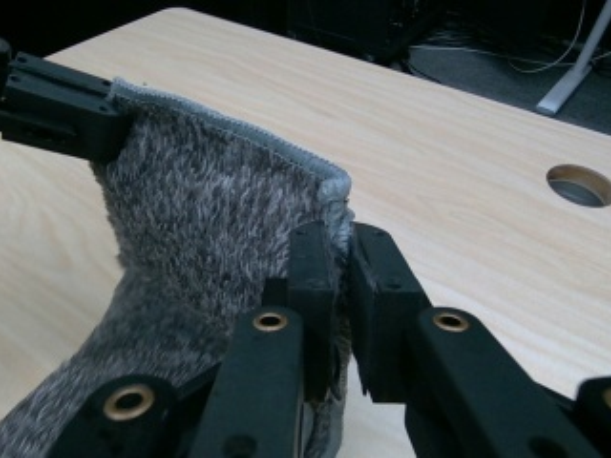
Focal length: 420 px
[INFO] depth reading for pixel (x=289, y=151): 110 mm
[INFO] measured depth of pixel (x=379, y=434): 201 mm
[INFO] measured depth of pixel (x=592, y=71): 1794 mm
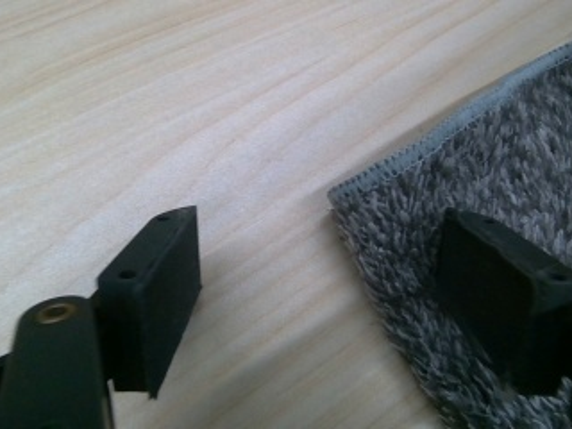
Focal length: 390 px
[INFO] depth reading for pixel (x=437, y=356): 88 mm
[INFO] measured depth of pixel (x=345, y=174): 128 mm
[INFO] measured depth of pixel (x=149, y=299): 67 mm
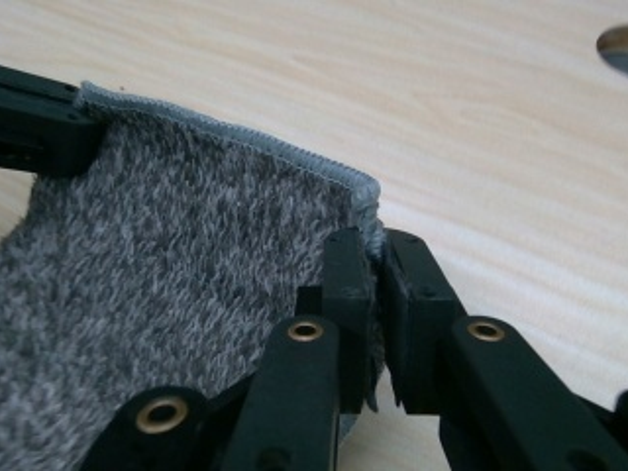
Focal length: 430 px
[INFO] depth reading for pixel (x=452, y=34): 242 mm
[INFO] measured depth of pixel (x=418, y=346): 74 mm
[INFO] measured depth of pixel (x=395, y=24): 251 mm
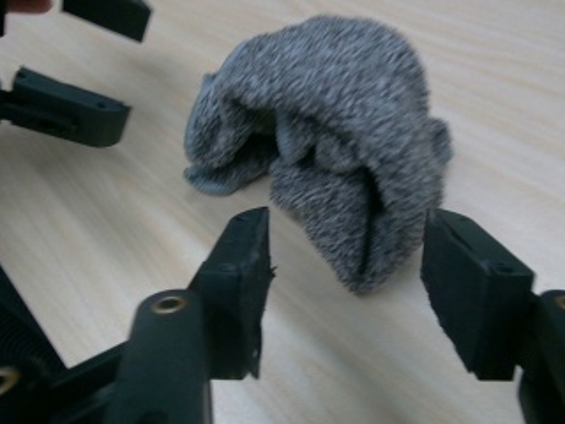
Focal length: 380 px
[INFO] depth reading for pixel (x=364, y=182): 148 mm
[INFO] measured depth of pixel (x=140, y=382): 53 mm
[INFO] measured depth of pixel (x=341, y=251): 149 mm
